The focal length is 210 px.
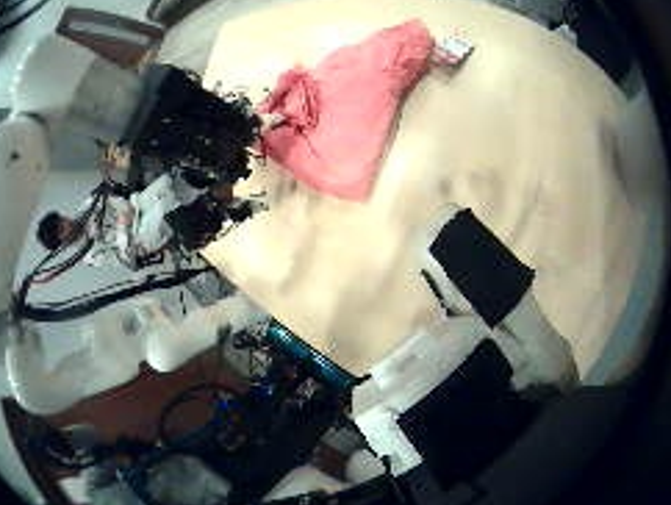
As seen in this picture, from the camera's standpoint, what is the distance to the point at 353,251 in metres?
0.37

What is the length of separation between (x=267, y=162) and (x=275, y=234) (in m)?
0.16

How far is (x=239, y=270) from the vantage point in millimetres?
503

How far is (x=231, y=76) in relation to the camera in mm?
392

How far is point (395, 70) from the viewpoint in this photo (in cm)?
23.0

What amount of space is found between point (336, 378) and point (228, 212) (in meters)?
0.47

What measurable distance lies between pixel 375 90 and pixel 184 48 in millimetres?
3418

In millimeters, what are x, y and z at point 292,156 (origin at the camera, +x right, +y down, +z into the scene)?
(-70, -165, 330)

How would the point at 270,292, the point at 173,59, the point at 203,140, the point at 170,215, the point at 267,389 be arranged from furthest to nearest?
the point at 173,59 > the point at 267,389 > the point at 270,292 > the point at 170,215 > the point at 203,140

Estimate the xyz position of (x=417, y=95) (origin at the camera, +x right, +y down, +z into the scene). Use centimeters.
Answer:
(14.3, -23.5, 26.9)

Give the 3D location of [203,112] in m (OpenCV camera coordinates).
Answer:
(-0.126, -0.138, 0.150)

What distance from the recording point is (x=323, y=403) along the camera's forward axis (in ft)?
1.79

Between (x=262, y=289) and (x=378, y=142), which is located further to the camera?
(x=262, y=289)

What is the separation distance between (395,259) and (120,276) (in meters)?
2.32

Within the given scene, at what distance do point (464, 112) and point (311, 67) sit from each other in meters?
0.29

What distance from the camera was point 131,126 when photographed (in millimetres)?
104

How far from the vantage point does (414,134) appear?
28.8 centimetres

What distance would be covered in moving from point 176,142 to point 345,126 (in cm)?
24.2

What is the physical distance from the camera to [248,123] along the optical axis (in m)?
0.21

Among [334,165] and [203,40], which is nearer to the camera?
[334,165]

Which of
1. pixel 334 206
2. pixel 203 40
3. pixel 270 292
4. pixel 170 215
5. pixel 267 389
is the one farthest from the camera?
pixel 203 40

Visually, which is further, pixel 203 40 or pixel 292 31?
pixel 203 40

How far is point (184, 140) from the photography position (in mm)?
146
